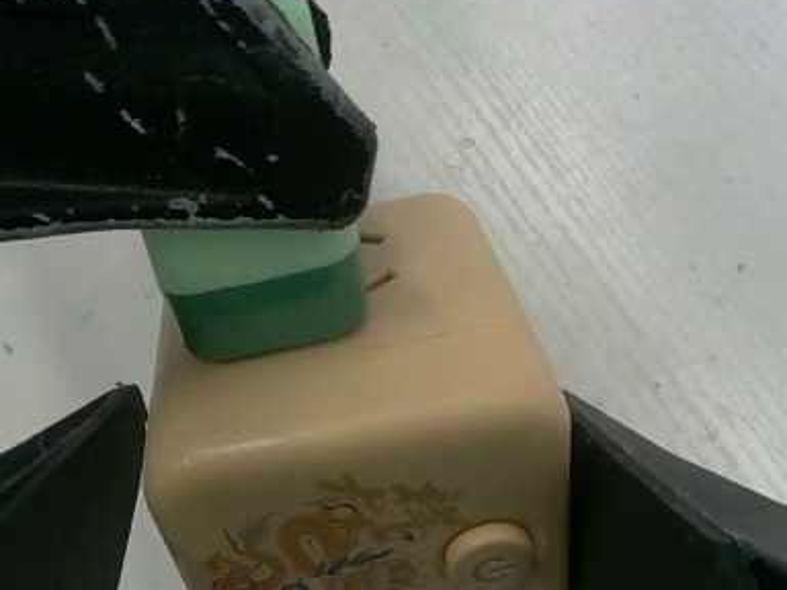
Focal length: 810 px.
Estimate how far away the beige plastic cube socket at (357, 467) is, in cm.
10.6
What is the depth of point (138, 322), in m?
0.230
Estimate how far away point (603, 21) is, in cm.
20.9
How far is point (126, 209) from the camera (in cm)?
8.4
